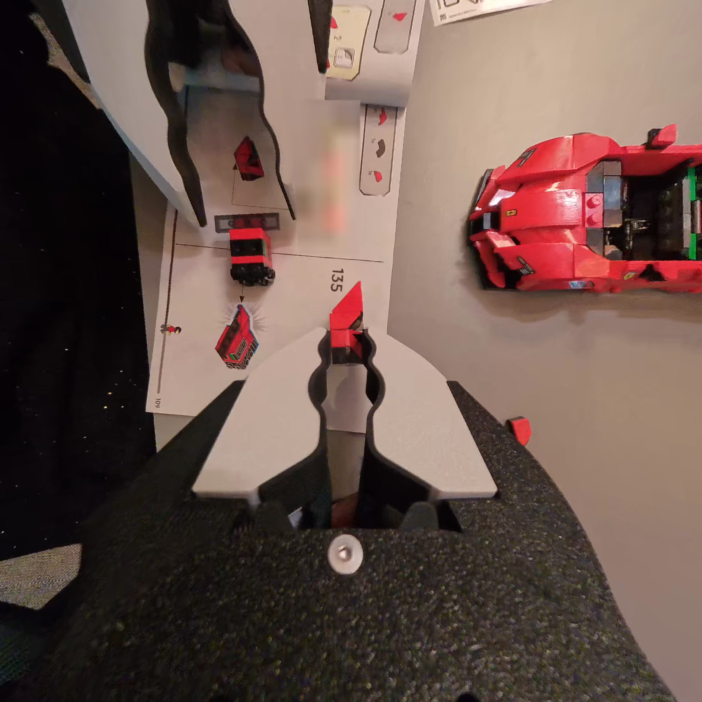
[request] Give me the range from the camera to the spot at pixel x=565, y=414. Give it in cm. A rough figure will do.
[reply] 16 cm
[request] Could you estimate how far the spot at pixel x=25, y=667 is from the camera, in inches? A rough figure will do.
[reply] 8 in
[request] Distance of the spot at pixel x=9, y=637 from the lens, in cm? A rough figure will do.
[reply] 20 cm
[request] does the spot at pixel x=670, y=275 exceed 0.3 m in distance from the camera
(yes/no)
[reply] no
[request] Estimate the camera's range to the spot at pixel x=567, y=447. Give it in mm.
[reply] 157 mm
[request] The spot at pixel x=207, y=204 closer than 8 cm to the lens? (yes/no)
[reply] no
